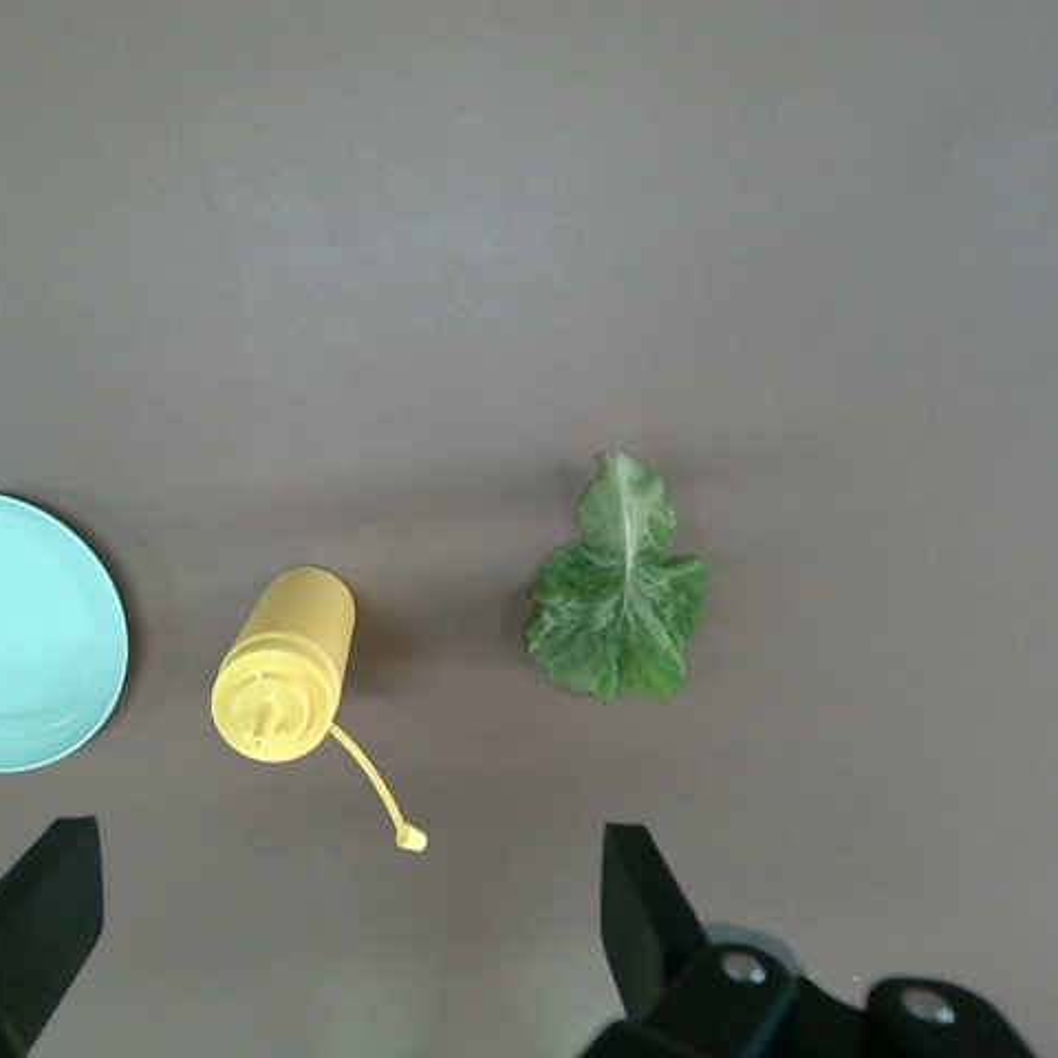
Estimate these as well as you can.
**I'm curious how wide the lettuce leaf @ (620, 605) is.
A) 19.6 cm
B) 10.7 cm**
B

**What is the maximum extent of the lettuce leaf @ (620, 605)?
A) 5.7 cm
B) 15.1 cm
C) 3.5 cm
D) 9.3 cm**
B

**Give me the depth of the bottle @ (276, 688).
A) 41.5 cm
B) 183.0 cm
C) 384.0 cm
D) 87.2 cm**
A

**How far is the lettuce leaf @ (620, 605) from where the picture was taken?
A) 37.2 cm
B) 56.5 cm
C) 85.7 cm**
B

